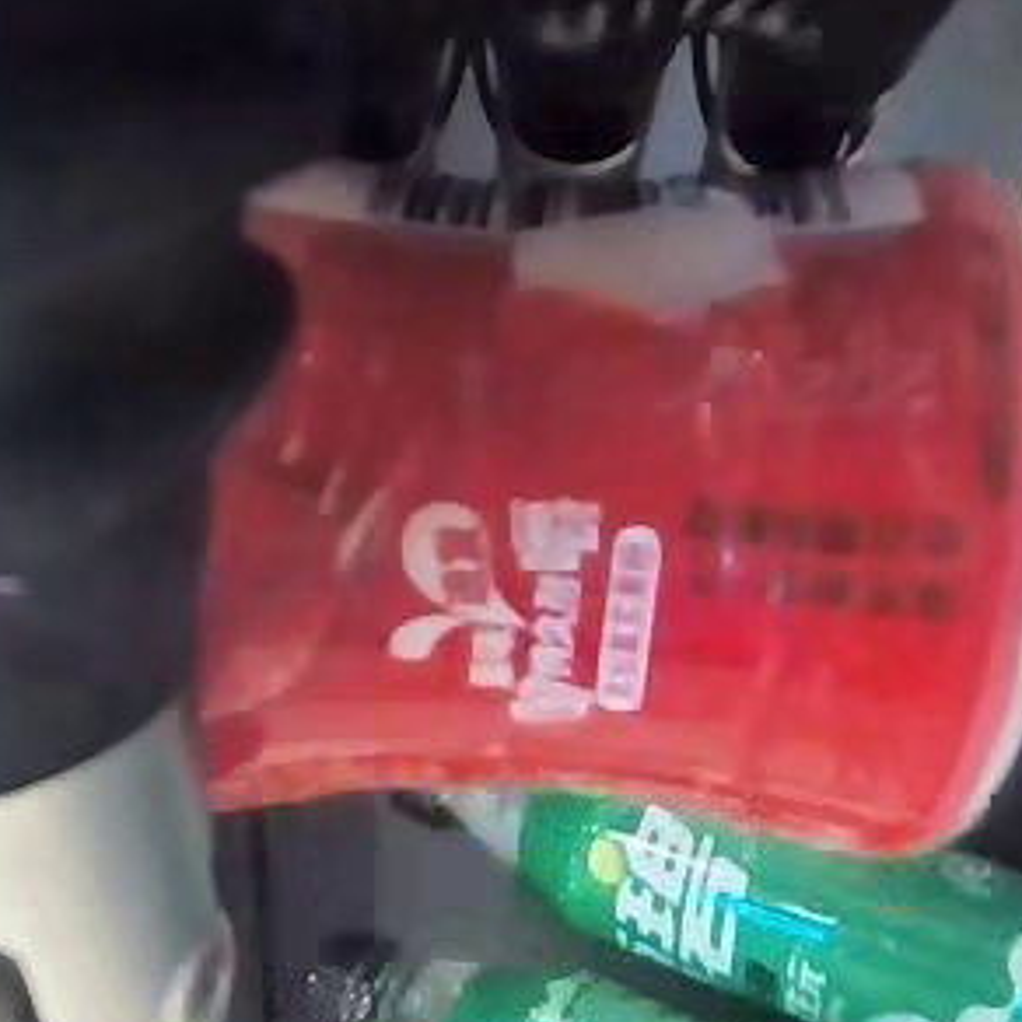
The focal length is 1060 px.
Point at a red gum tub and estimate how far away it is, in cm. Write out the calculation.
Pixel: (645, 551)
Edges: (619, 794), (659, 207)
Apparent size = √((659 − 619)² + (794 − 207)²) = 588 px
Physical size ≈ 4.9 cm
Distance from the camera = focal length × physical size / apparent size = 1060 × 4.9 / 588 = 8.8 cm
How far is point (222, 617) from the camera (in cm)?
7.9
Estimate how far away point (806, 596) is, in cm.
8.4
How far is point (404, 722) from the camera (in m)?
0.087
